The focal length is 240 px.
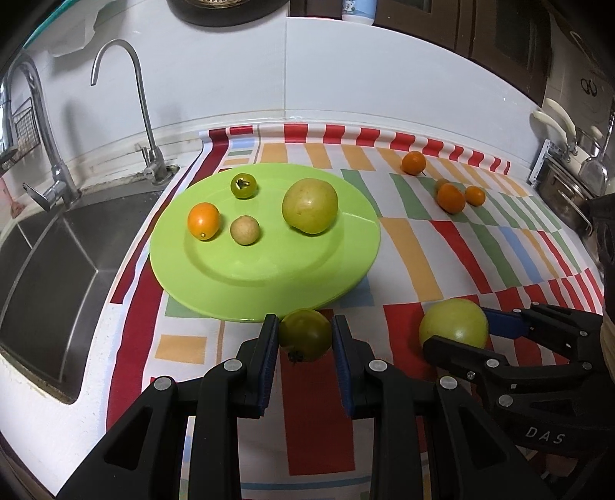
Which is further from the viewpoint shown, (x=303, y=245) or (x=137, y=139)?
(x=137, y=139)

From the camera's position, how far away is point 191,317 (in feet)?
0.535

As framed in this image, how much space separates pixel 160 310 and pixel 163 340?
0.028 meters

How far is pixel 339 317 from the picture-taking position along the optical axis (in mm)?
116

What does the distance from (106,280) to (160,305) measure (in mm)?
107

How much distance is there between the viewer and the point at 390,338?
0.158 metres

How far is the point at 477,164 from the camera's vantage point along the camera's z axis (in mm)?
417

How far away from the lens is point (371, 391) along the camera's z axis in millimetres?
71

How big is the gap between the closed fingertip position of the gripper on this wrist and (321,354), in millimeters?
23

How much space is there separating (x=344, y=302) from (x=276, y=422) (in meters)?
0.101

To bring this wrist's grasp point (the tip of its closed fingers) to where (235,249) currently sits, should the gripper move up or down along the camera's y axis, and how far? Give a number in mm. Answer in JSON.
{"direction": "up", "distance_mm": 46}

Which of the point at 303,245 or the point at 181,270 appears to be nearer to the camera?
the point at 181,270

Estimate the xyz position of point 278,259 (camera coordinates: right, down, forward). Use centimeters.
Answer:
(-2.3, -0.2, 20.0)

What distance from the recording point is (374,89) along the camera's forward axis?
334 millimetres

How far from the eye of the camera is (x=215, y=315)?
0.146 m

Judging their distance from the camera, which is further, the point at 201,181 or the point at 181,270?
the point at 201,181

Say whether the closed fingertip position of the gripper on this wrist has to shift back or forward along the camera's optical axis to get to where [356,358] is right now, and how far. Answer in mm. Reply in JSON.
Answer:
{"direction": "back", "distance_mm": 46}

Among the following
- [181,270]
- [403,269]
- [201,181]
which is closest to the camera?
[181,270]

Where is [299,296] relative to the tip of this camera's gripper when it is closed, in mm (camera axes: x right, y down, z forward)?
(-3, -11, 33)

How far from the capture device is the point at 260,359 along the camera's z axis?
0.084 metres

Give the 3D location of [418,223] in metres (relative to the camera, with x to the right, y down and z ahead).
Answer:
(0.132, -0.044, 0.250)

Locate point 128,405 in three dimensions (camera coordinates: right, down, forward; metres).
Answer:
(-0.125, 0.102, 0.109)

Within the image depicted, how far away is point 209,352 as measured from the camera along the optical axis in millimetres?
146

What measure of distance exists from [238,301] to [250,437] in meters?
0.093

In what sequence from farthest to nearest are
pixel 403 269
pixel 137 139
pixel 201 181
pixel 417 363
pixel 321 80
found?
pixel 137 139, pixel 321 80, pixel 201 181, pixel 403 269, pixel 417 363

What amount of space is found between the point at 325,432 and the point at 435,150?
0.514 meters

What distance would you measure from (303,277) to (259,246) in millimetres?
54
